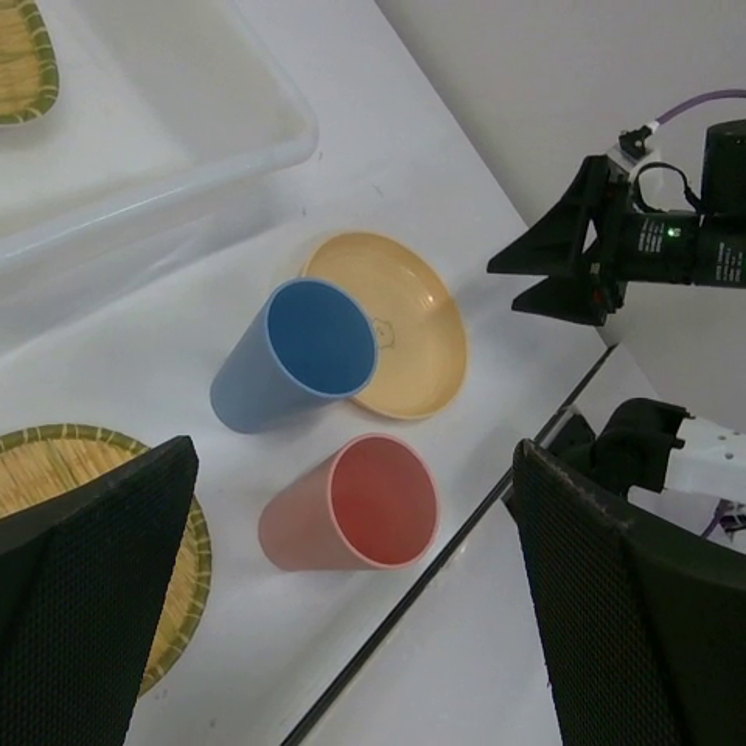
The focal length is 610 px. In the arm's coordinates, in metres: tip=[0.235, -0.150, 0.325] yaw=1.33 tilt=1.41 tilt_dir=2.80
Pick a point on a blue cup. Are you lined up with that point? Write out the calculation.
Blue cup: at (303, 356)
Going straight down, the gripper lands at: (86, 601)
Offset right in the picture ≈ 0.104 m
Offset up in the picture ≈ 0.181 m
Picture right, in the arm's axes = (cos(yaw), sin(yaw)) = (cos(1.33), sin(1.33)) = (0.238, 0.971)
Picture up, in the arm's axes = (-sin(yaw), cos(yaw)) = (-0.971, 0.238)
Move = offset right × picture right + offset up × picture up = 0.104 × (0.238, 0.971) + 0.181 × (-0.971, 0.238) = (-0.151, 0.144) m
New position = tip + move = (0.235, -0.150) + (-0.151, 0.144) = (0.084, -0.006) m
Length of the move = √((-0.151)² + 0.144²) = 0.209 m
Lined up (within 0.02 m)? 0.209 ≥ 0.02, so no
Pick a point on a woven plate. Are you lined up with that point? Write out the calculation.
Woven plate: at (27, 467)
Going straight down, the gripper lands at: (86, 601)
Offset right in the picture ≈ -0.055 m
Offset up in the picture ≈ 0.073 m
Picture right, in the arm's axes = (cos(yaw), sin(yaw)) = (cos(1.33), sin(1.33)) = (0.238, 0.971)
Picture up, in the arm's axes = (-sin(yaw), cos(yaw)) = (-0.971, 0.238)
Move = offset right × picture right + offset up × picture up = -0.055 × (0.238, 0.971) + 0.073 × (-0.971, 0.238) = (-0.084, -0.036) m
New position = tip + move = (0.235, -0.150) + (-0.084, -0.036) = (0.151, -0.186) m
Length of the move = √((-0.084)² + (-0.036)²) = 0.091 m
Lined up (within 0.02 m)? 0.091 ≥ 0.02, so no
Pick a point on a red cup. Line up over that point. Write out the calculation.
Red cup: at (362, 512)
Going straight down, the gripper lands at: (86, 601)
Offset right in the picture ≈ 0.168 m
Offset up in the picture ≈ 0.073 m
Picture right, in the arm's axes = (cos(yaw), sin(yaw)) = (cos(1.33), sin(1.33)) = (0.238, 0.971)
Picture up, in the arm's axes = (-sin(yaw), cos(yaw)) = (-0.971, 0.238)
Move = offset right × picture right + offset up × picture up = 0.168 × (0.238, 0.971) + 0.073 × (-0.971, 0.238) = (-0.031, 0.181) m
New position = tip + move = (0.235, -0.150) + (-0.031, 0.181) = (0.204, 0.031) m
Length of the move = √((-0.031)² + 0.181²) = 0.184 m
Already lined up (within 0.02 m)? 0.184 ≥ 0.02, so no
